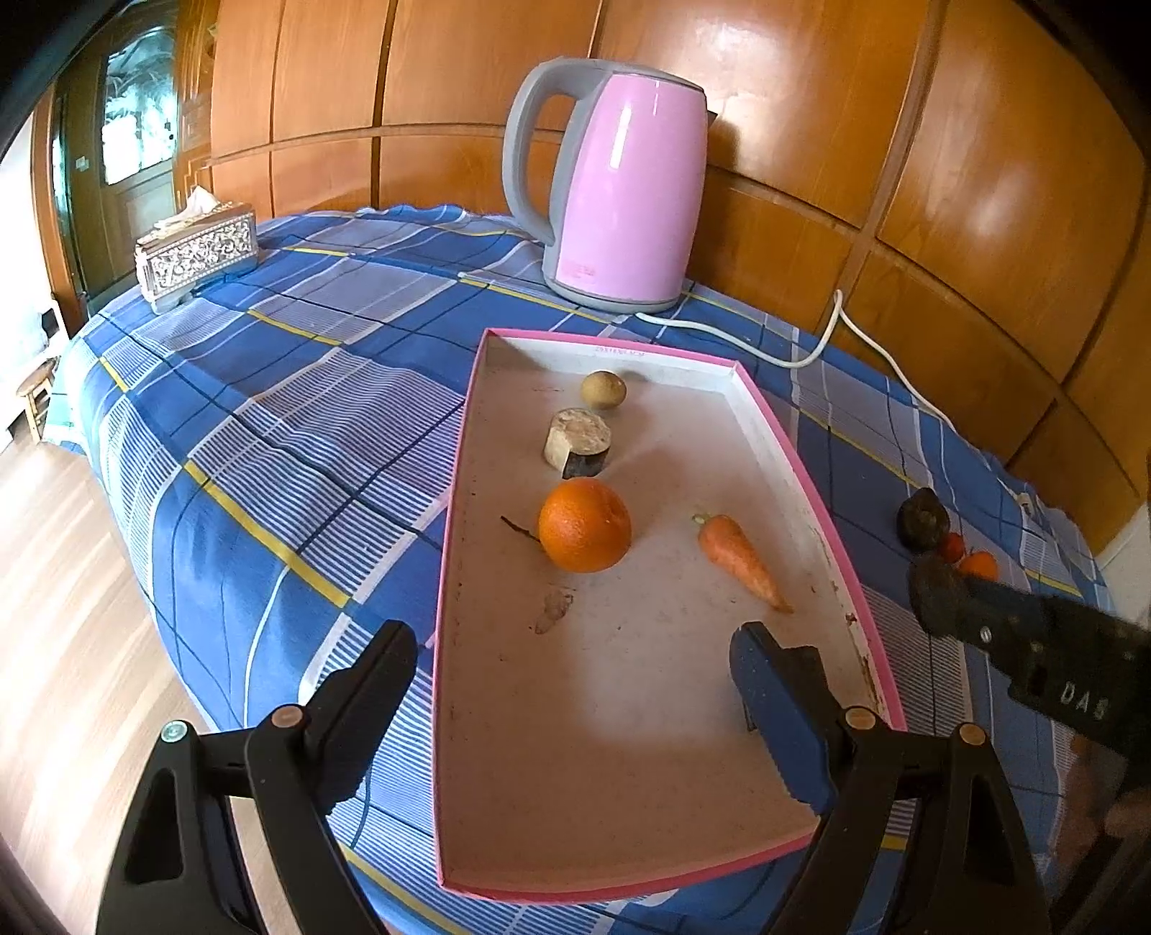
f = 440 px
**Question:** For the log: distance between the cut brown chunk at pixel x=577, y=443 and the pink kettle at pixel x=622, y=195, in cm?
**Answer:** 24.9 cm.

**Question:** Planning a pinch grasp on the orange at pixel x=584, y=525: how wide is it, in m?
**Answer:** 0.039 m.

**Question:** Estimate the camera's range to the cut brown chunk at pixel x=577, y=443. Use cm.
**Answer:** 22.0 cm.

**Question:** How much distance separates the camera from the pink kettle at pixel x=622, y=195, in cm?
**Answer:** 30.8 cm.

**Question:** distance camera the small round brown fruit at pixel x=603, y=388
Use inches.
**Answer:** 10.3 in.

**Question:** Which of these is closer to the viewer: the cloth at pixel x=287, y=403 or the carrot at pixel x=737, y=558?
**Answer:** The carrot.

